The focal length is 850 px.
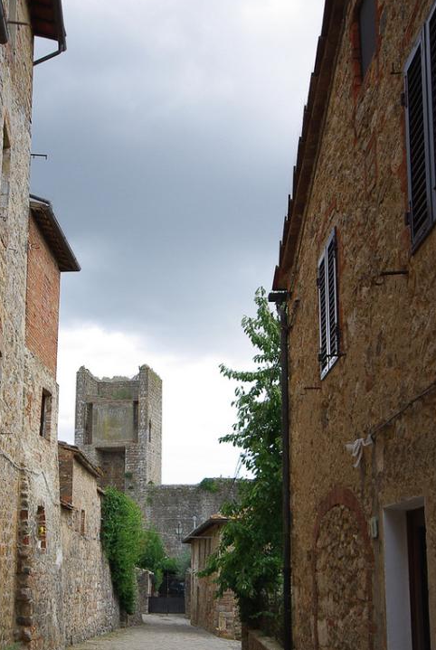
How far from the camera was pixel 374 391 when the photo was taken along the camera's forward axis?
18.1ft

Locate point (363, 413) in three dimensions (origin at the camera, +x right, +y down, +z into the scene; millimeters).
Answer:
(982, 613, 5840)

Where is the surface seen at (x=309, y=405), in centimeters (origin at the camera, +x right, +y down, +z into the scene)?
(91, 81, 850)

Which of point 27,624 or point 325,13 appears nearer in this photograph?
point 325,13

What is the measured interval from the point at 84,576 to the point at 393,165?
17.5 m

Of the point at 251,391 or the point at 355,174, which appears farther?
the point at 251,391

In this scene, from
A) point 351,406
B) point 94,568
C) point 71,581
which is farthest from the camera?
point 94,568

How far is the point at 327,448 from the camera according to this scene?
7.30 m

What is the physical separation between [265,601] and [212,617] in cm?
1227

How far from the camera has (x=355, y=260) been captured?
639 centimetres

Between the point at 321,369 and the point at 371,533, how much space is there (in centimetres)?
245

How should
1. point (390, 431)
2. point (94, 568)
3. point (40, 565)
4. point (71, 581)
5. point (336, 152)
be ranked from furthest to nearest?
point (94, 568) > point (71, 581) > point (40, 565) > point (336, 152) > point (390, 431)

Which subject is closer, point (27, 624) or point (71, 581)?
point (27, 624)

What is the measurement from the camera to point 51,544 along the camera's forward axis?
15966mm

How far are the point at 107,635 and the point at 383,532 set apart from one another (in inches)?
789

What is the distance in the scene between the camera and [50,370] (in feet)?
56.4

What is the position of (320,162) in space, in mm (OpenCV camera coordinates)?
(935, -1473, 8299)

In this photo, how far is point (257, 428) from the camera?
14.3 m

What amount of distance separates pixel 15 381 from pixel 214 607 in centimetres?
1569

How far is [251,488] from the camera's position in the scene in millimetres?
13843

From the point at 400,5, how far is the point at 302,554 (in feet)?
17.9

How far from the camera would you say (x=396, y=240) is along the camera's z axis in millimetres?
5175

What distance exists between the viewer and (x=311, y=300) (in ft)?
28.5
